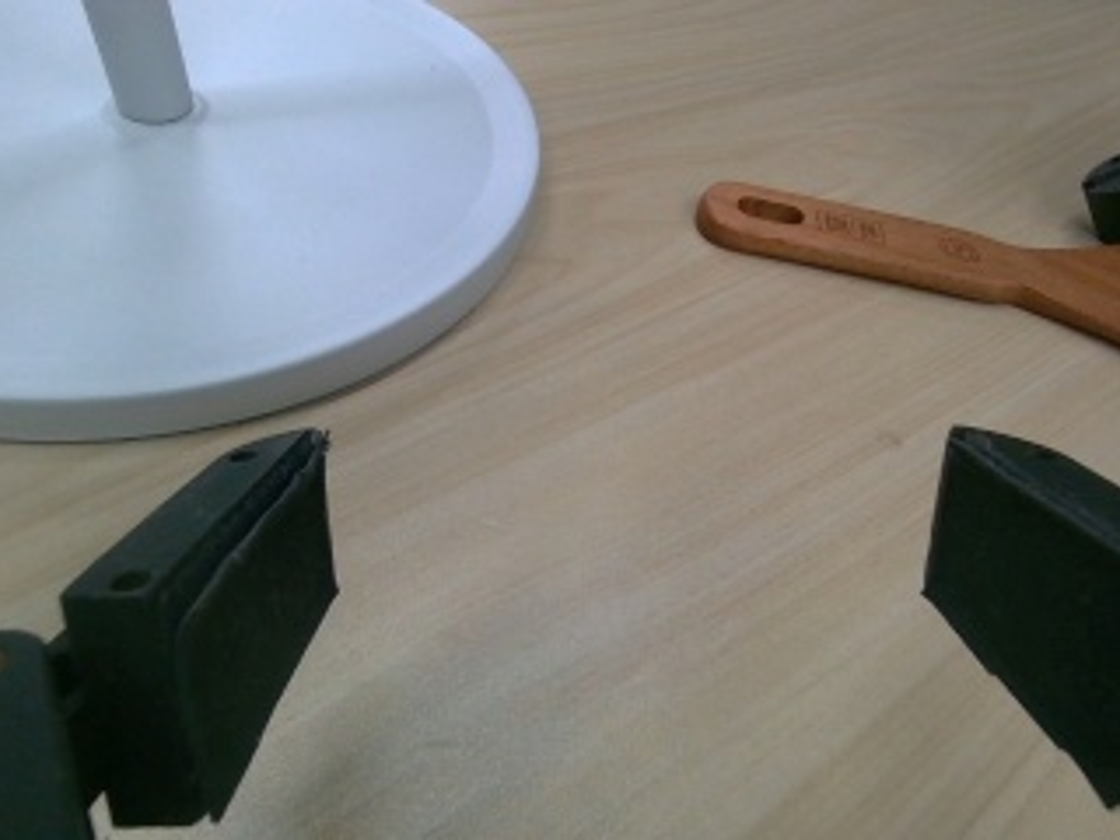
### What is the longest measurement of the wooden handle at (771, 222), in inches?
around 3.9 inches

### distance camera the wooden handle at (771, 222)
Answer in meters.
around 0.221 meters

